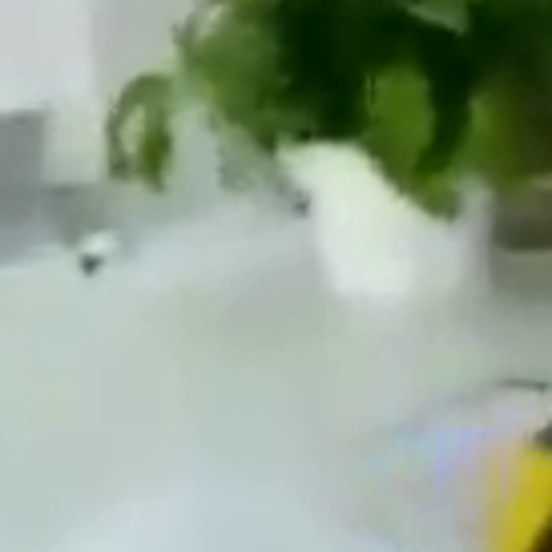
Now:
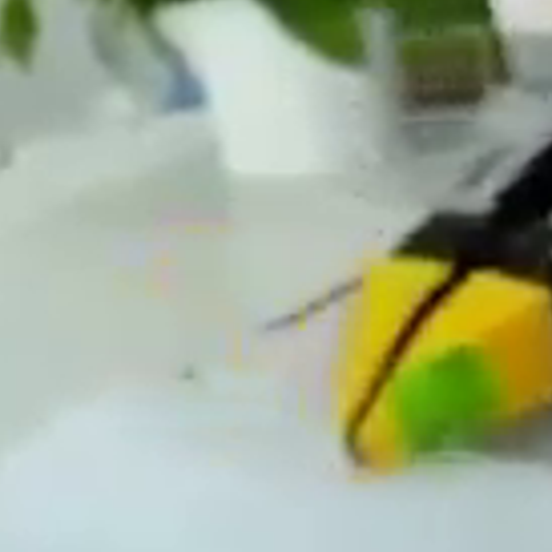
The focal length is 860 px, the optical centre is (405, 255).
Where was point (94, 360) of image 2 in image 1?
[198, 460]
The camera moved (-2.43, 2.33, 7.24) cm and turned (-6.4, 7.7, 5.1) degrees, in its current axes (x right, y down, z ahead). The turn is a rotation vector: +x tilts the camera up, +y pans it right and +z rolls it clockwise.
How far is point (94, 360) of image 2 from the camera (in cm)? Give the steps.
Match in image 1: (198, 460)
Lens distortion: too large to triangulate
Estimated depth ≈ 29.2 cm
